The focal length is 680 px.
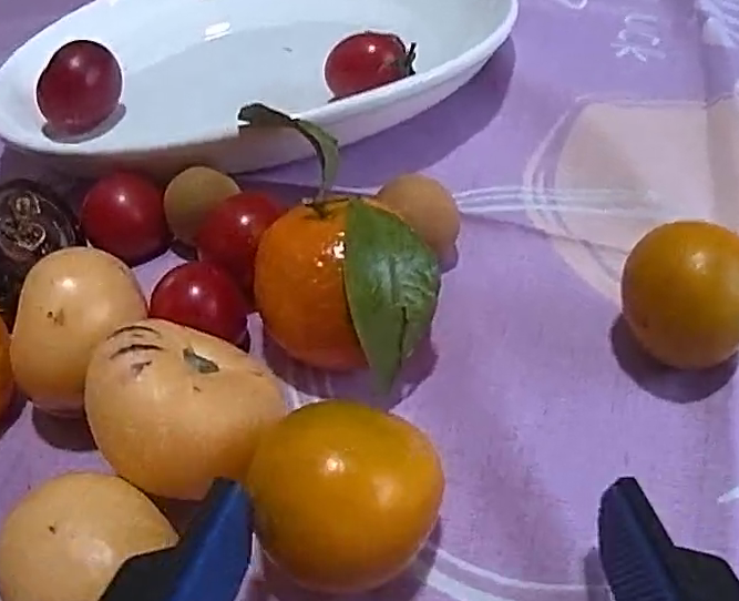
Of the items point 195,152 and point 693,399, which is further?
point 195,152

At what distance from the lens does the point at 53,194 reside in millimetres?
210

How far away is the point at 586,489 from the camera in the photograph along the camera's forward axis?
0.477ft

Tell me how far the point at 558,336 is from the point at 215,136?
0.121 m

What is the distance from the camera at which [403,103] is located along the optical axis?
0.750 feet

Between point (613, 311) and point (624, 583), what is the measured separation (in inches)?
3.97

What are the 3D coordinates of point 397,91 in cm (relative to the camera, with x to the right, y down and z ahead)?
(0.9, -7.0, 22.1)

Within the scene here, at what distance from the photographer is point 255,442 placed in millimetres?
139

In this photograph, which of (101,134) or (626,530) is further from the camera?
(101,134)

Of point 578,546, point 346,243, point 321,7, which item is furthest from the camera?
point 321,7

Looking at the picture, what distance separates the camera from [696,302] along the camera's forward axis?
14.9cm

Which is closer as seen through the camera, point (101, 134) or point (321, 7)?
point (101, 134)

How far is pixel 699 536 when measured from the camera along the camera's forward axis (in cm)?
13.1

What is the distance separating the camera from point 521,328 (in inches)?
7.25

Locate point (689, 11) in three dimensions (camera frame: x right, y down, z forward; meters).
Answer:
(0.190, -0.177, 0.353)

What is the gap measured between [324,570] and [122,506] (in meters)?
0.043

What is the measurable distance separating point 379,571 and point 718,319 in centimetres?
9.9

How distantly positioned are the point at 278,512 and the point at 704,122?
0.787ft

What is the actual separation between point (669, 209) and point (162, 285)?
16.4 centimetres

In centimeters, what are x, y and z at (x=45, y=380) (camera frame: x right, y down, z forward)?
(-8.1, 1.9, 15.6)

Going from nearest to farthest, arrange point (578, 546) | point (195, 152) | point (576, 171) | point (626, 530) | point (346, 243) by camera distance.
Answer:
point (626, 530), point (578, 546), point (346, 243), point (195, 152), point (576, 171)

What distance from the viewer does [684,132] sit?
0.252 metres

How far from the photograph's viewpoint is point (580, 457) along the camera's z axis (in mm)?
152
